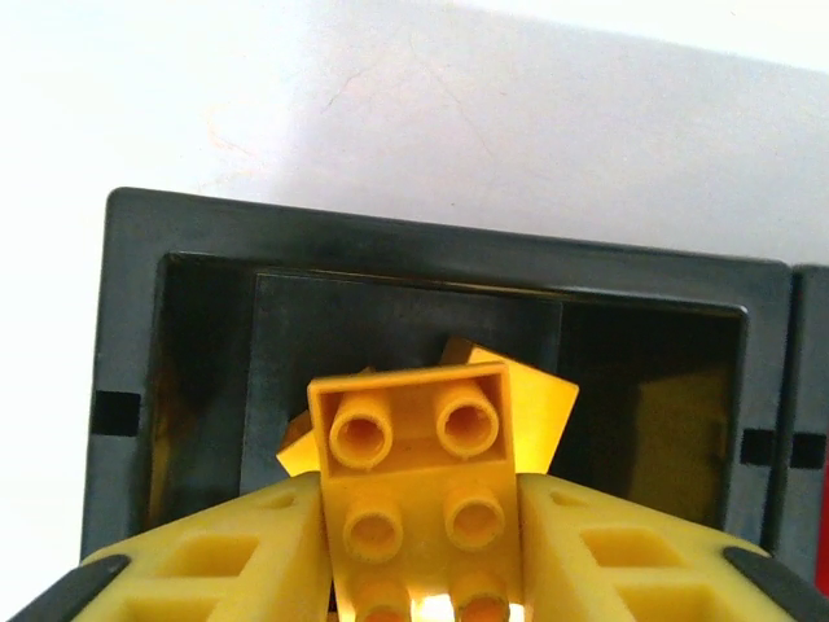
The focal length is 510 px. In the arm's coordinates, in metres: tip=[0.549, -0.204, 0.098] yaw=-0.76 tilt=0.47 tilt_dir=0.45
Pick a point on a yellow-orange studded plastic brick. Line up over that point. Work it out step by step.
Yellow-orange studded plastic brick: at (415, 473)
Spot straight below the gripper: (423, 499)
Gap right in the image ≈ -0.003 m
Gap up in the image ≈ 0.009 m
Image right, in the arm's axes = (cos(yaw), sin(yaw)) = (cos(-0.76), sin(-0.76)) = (0.725, -0.689)
Image up, in the arm's axes = (-sin(yaw), cos(yaw)) = (0.689, 0.725)
Move = gap right · image right + gap up · image up = -0.003 · (0.725, -0.689) + 0.009 · (0.689, 0.725) = (0.004, 0.009) m
Target = tip + move = (0.549, -0.204) + (0.004, 0.009) = (0.553, -0.195) m
Length of the move = √(0.004² + 0.009²) = 0.010 m
Already lined up (within 0.02 m)? 0.010 < 0.02, so yes
